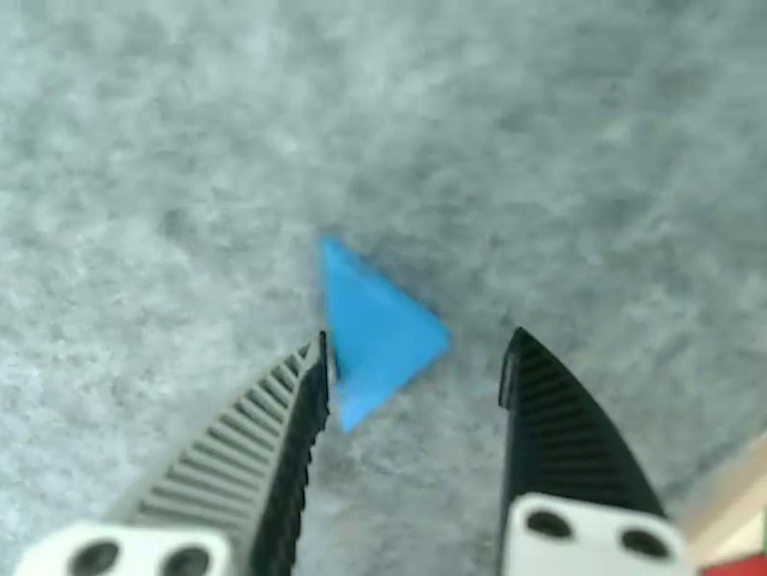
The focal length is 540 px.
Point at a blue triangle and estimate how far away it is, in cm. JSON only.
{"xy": [387, 336], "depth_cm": 11.3}
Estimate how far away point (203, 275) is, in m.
0.113
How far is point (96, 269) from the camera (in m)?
0.112
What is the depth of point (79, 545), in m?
0.069
